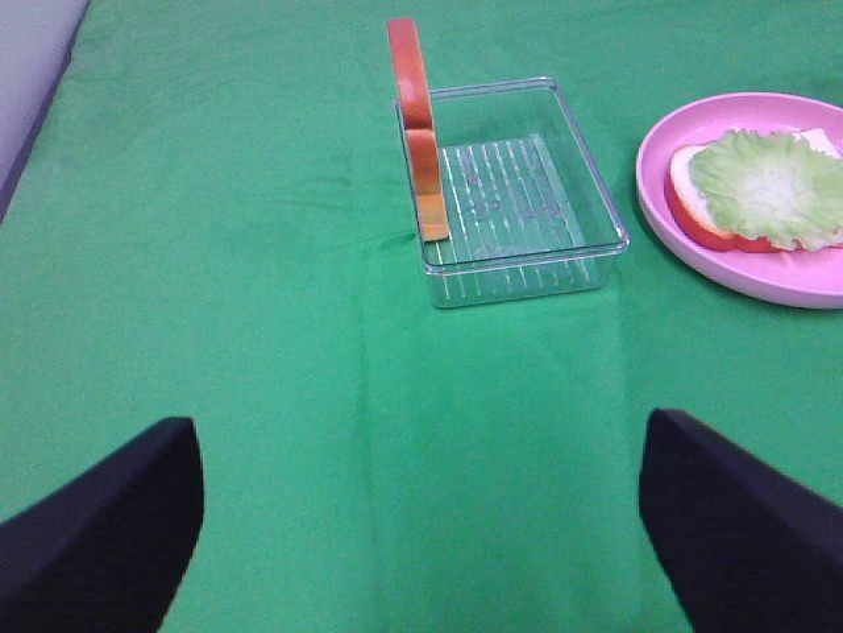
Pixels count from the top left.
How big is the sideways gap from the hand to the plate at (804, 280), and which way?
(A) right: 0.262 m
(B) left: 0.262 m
A
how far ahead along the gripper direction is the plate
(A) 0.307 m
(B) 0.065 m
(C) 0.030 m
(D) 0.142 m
A
